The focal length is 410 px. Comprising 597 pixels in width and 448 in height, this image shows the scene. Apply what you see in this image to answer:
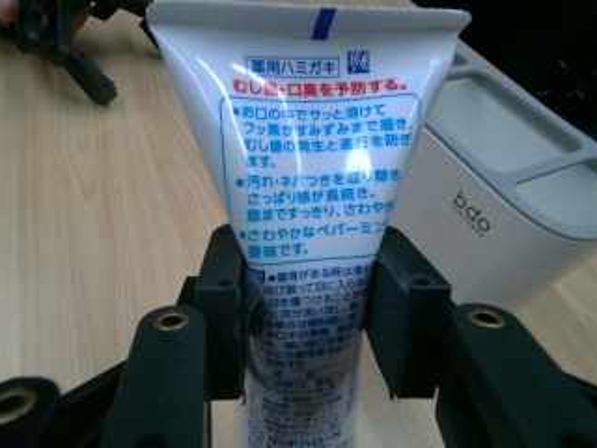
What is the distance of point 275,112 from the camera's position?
7.7 cm

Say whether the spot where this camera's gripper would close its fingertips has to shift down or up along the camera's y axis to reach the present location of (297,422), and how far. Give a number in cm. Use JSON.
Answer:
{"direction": "down", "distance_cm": 4.0}

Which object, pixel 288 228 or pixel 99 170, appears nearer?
pixel 288 228

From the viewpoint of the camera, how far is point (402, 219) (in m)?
0.22

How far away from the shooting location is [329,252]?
84 mm

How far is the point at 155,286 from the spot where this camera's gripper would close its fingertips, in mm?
150

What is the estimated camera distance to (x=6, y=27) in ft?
1.25

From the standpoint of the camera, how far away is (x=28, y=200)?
254 mm

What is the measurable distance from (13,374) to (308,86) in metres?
0.20

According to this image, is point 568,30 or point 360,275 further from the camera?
point 568,30

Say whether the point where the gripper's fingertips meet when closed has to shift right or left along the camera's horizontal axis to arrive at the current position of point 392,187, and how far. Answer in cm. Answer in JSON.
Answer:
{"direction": "right", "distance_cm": 1.8}

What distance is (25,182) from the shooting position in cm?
26.3

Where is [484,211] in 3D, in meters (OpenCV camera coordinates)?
(0.077, -0.005, 0.174)

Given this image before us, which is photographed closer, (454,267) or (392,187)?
(392,187)

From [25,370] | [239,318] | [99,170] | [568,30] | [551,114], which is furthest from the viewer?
[568,30]

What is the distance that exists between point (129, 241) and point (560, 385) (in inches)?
9.43

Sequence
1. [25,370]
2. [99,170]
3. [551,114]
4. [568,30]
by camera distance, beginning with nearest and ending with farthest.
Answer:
[25,370] < [551,114] < [99,170] < [568,30]

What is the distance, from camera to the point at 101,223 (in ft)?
0.83

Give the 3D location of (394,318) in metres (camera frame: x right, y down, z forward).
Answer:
(0.018, 0.018, 0.079)

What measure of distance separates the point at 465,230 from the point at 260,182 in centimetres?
13.4

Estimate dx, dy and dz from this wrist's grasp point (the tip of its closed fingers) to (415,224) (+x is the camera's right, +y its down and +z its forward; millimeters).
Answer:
(59, -6, 100)

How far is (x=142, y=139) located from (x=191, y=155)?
1.67 inches

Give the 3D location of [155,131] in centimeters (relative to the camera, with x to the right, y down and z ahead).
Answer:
(-11.6, -7.5, 32.1)

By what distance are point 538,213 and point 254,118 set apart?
132 mm

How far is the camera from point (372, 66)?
0.256 feet

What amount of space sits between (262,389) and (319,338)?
1.9 cm

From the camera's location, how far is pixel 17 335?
19.9 cm
